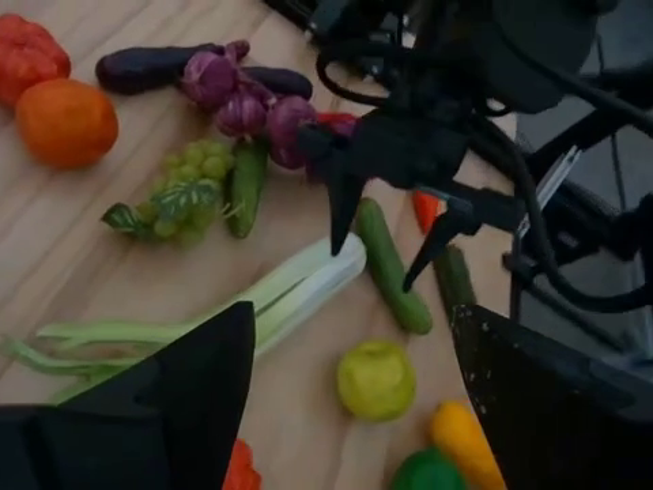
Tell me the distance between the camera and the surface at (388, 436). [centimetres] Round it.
43
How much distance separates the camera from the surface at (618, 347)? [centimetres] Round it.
229
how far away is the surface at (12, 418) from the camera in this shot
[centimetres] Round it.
3
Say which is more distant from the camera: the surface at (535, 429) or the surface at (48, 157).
surface at (48, 157)
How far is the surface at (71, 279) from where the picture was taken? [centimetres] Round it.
35
